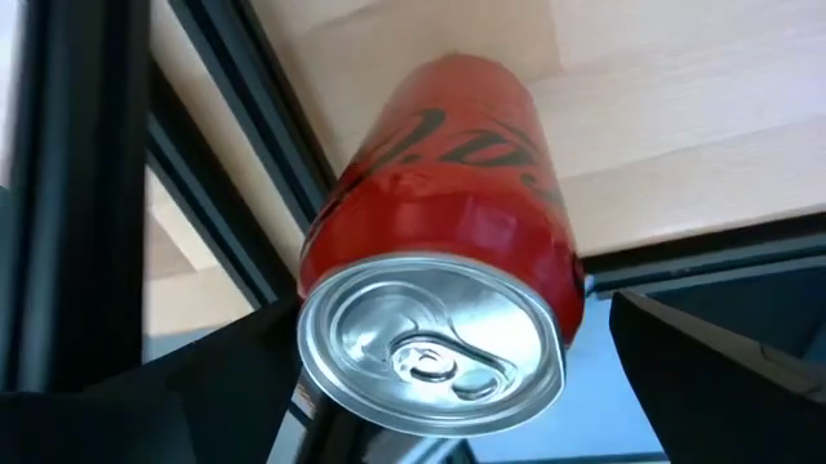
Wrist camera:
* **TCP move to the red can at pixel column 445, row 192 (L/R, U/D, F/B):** 0.004 meters to the left; 0.036 meters up; 0.017 meters back
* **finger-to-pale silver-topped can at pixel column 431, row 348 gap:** 0.025 meters
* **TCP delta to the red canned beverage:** 0.005 meters to the left; 0.021 meters up; 0.025 meters back
